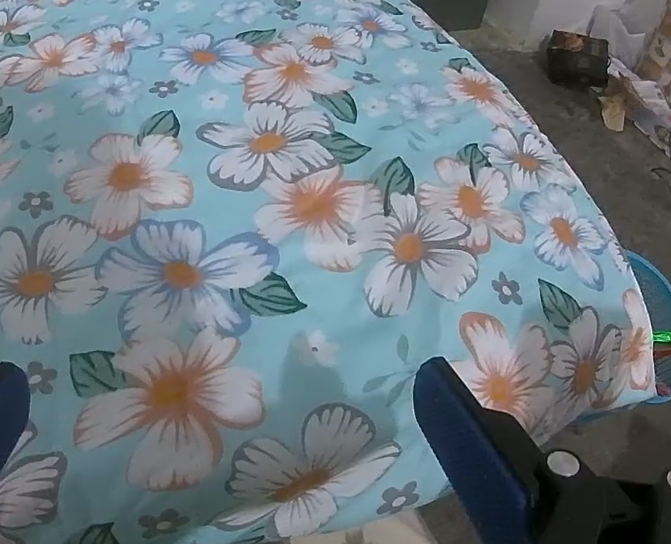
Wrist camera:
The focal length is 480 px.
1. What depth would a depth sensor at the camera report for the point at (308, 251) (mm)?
Around 219 mm.
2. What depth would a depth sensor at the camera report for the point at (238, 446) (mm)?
Around 164 mm.
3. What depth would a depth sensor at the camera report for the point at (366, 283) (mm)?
Around 215 mm.
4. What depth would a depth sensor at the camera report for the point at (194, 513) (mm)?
Around 152 mm.
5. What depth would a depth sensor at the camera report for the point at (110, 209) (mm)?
Around 210 mm.
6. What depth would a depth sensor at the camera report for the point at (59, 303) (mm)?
Around 180 mm.
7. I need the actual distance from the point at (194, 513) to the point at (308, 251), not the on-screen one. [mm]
I'd say 122 mm.
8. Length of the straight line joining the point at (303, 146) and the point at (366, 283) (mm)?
They're about 90 mm apart.
